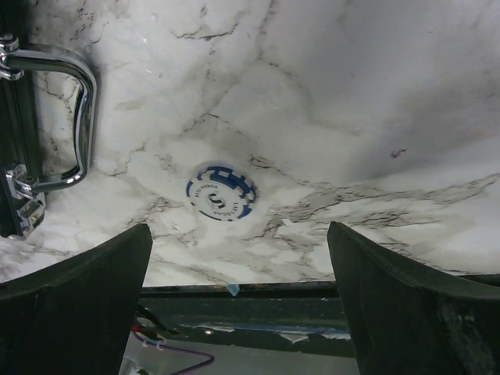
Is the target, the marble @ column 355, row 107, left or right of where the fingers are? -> I'm going with right.
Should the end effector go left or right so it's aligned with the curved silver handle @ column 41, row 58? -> Confirmed: left.
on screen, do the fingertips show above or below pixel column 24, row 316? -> The fingertips appear above pixel column 24, row 316 in the picture.
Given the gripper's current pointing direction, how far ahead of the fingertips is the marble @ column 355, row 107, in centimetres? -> Around 3.1 cm forward.
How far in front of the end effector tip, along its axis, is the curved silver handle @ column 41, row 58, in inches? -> Approximately 1.9 in.
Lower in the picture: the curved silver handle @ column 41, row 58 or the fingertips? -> The fingertips are lower in the picture.
